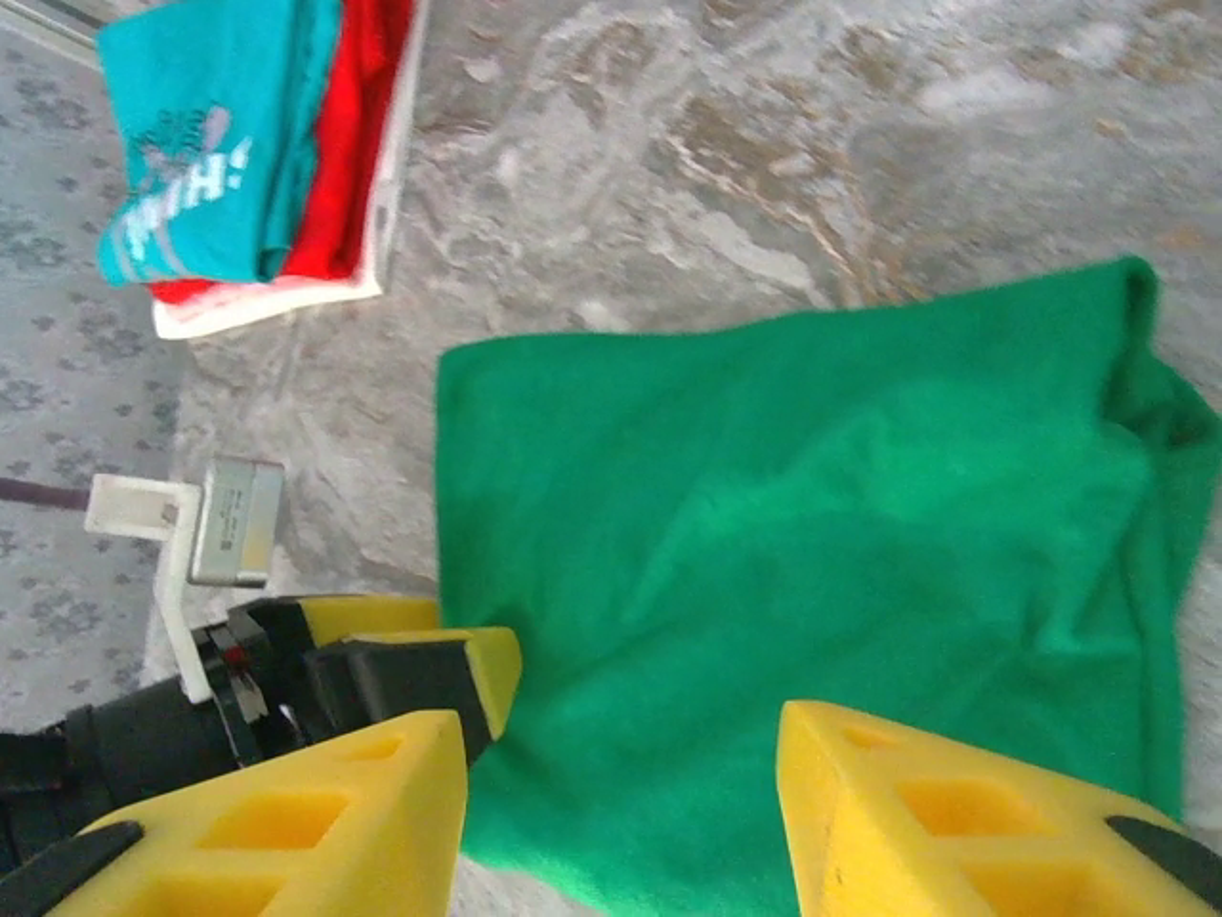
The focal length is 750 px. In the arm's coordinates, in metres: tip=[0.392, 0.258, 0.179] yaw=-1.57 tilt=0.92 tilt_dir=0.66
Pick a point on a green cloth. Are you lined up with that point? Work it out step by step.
Green cloth: pixel (927, 516)
Where the gripper would land, going straight down: (956, 681)
Error right in the image ≈ -0.002 m
Error up in the image ≈ 0.046 m
Image right, in the arm's axes = (cos(yaw), sin(yaw)) = (cos(-1.57), sin(-1.57)) = (0.001, -1.000)
Image up, in the arm's axes = (-sin(yaw), cos(yaw)) = (1.000, 0.001)
Move = error right × image right + error up × image up = -0.002 × (0.001, -1.000) + 0.046 × (1.000, 0.001) = (0.046, 0.002) m
Goal = tip + move = (0.392, 0.258) + (0.046, 0.002) = (0.438, 0.260) m
Length of the move = √(0.046² + 0.002²) = 0.046 m
Lined up (within 0.02 m)? 0.046 ≥ 0.02, so no
